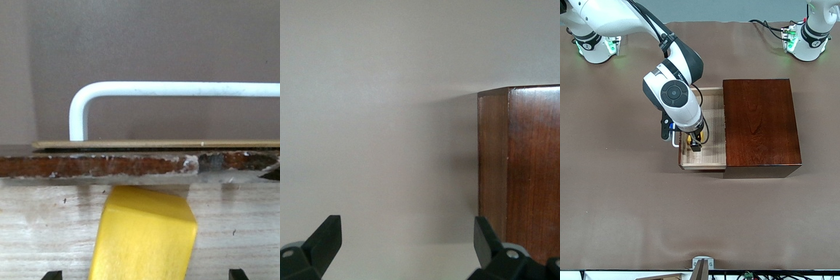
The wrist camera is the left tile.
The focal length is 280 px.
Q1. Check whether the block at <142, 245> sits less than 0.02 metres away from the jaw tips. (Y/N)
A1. N

